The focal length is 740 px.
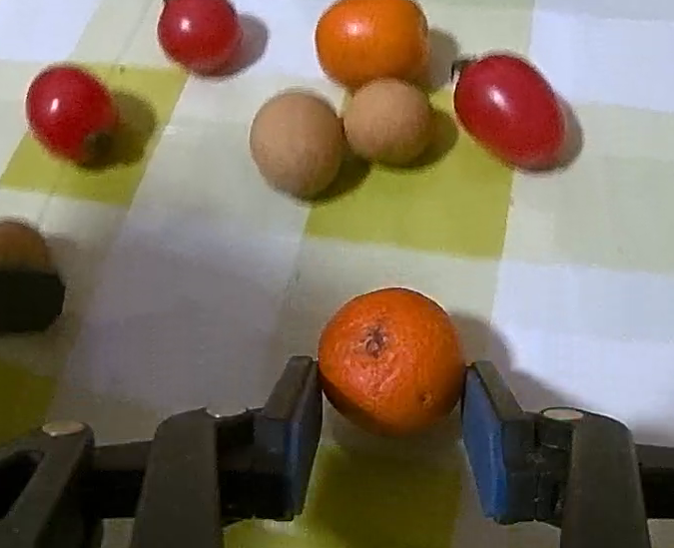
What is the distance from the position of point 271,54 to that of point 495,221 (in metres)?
0.100

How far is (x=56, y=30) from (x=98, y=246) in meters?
0.109

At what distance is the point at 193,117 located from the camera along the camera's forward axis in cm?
23.8

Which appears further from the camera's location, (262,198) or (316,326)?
(262,198)

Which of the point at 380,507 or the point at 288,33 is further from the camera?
the point at 288,33

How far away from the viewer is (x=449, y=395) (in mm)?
142

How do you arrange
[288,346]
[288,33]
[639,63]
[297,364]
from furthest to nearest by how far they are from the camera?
[288,33]
[639,63]
[288,346]
[297,364]

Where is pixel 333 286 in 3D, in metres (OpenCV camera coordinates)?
(-0.001, 0.004, 0.201)

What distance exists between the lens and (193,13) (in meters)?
0.231

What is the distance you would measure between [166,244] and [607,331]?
0.126 meters

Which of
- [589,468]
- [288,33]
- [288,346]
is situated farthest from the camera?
[288,33]

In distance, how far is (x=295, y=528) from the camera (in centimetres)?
17.2

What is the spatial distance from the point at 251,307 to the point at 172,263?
0.096 ft

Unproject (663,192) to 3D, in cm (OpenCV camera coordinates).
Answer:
(9.2, -2.2, 19.4)

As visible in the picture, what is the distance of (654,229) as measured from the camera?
19.0 cm

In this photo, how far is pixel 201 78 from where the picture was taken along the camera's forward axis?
9.67 inches

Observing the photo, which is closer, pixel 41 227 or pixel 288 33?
pixel 41 227

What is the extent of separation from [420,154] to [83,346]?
0.113m

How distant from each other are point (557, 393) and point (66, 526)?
130 millimetres

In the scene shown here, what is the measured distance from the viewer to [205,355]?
197mm

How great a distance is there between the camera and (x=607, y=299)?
0.604 ft

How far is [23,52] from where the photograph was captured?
0.268m

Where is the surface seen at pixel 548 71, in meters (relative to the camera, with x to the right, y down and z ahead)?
(0.066, -0.063, 0.221)
